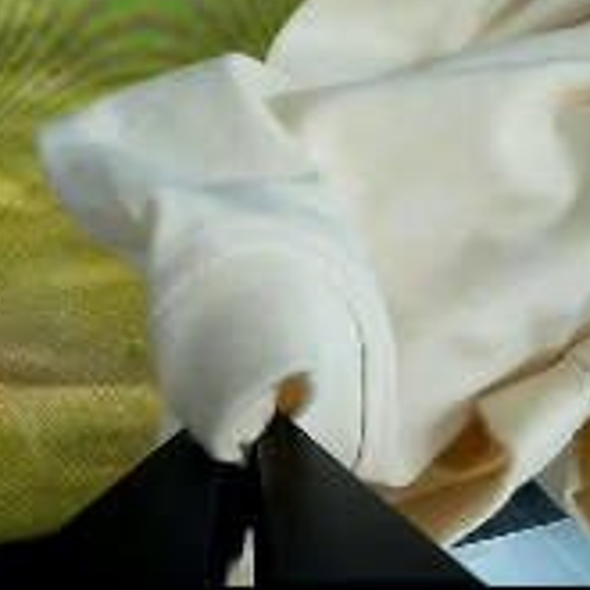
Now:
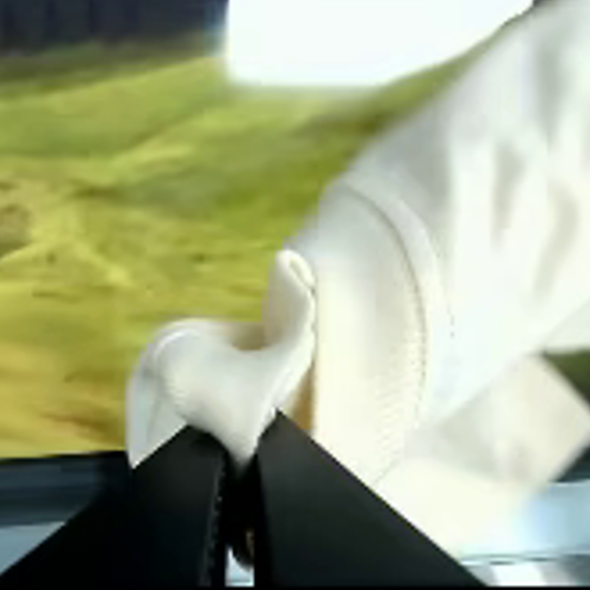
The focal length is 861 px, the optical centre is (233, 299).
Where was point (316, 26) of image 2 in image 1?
out of view
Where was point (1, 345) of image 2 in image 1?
out of view
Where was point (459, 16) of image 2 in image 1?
out of view
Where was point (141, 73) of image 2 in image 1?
out of view
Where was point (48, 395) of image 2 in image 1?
out of view
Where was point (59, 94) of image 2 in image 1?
out of view
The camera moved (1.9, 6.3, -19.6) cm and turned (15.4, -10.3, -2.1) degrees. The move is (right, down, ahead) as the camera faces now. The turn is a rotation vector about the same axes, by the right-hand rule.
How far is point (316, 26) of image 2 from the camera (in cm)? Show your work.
Same point in image 1: out of view, so can't triangulate
Depth ~ 40.8 cm
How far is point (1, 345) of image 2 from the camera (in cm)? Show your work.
Same point in image 1: out of view, so can't triangulate
Depth ~ 40.3 cm
